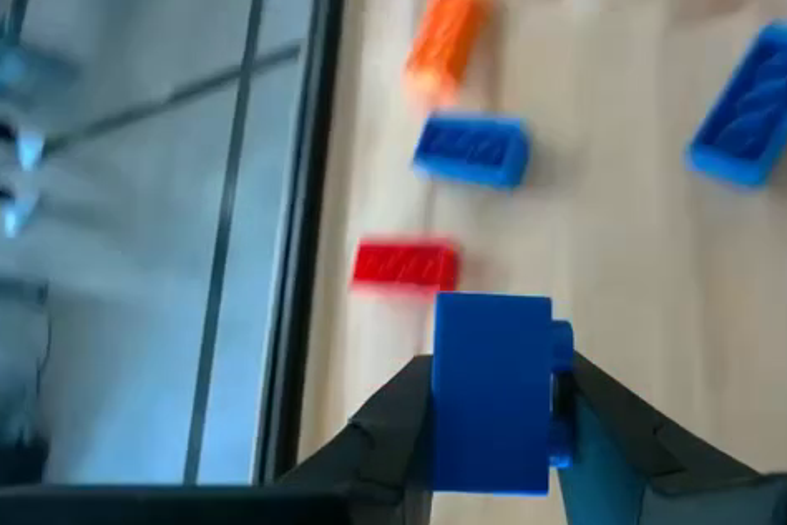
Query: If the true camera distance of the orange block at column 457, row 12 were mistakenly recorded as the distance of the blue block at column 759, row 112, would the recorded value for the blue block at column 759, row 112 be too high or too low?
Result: Too high.
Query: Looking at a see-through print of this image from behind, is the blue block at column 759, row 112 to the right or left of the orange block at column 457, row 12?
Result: Left.
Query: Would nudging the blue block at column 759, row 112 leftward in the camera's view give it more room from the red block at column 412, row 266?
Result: No.
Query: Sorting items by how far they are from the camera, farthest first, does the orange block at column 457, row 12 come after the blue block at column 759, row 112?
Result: No.
